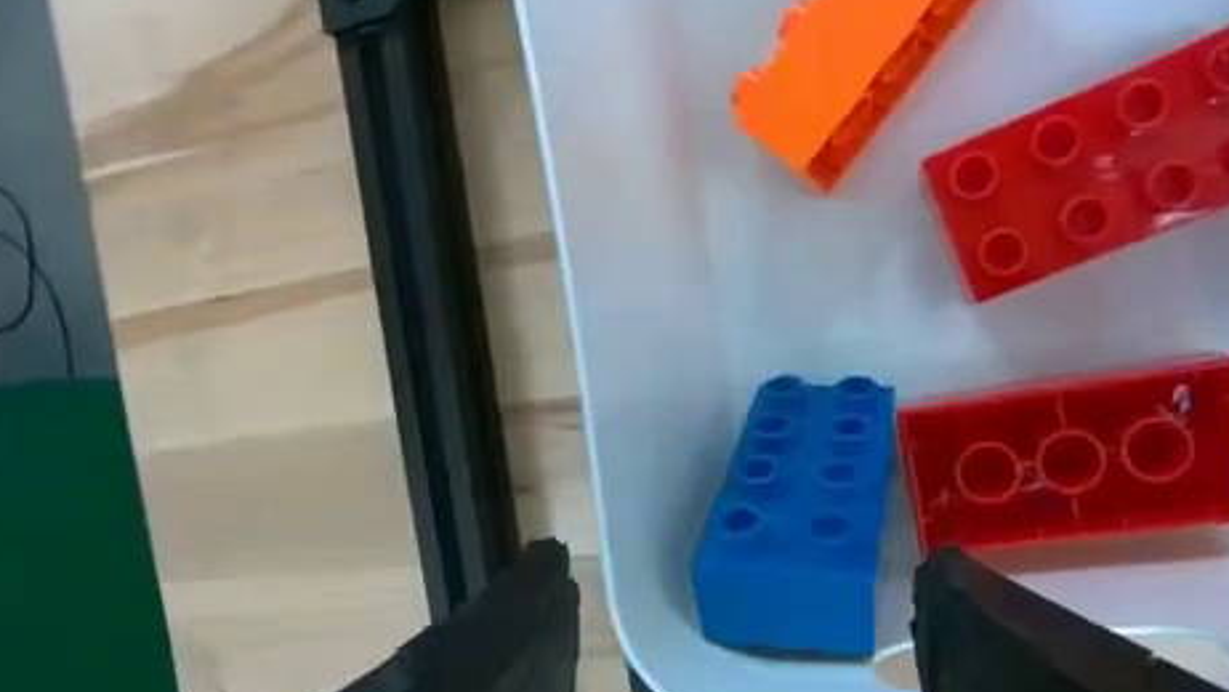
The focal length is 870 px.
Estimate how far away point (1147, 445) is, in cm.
16.7
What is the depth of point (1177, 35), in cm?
18.1
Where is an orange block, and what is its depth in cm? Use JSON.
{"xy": [865, 33], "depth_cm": 16.8}
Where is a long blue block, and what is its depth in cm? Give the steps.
Pixel: (788, 544)
Edges: (714, 504), (881, 521)
Size in pixels = sqrt((881 - 714)**2 + (521 - 504)**2) = 168 px
True size ~ 3.2 cm
Depth = focal length * true size / size in pixels = 870 * 3.2 / 168 = 16.6 cm
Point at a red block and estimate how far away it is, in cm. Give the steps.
Pixel: (1169, 145)
Edges: (1088, 92), (1145, 239)
Size in pixels = sqrt((1145 - 1088)**2 + (239 - 92)**2) = 158 px
True size ~ 3.1 cm
Depth = focal length * true size / size in pixels = 870 * 3.1 / 158 = 17.1 cm
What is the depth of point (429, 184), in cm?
22.2
